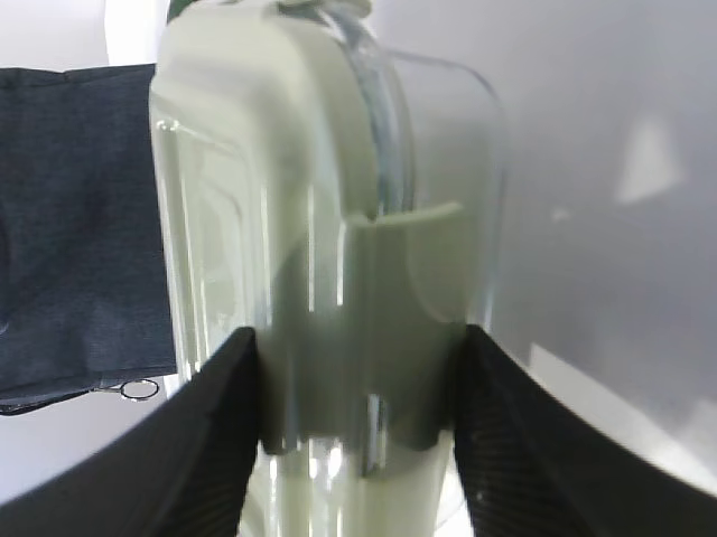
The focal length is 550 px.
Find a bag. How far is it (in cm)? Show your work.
Pixel: (85, 324)
Endpoints: (79, 71), (87, 391)
Apparent size = √((87 − 79)² + (391 − 71)²) = 320 px
True size ≈ 23.5 cm
Distance from the camera = focal length × true size / apparent size = 550 × 23.5 / 320 = 40.4 cm
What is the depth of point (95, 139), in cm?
39.0
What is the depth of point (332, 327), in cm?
9.5
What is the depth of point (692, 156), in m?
0.092
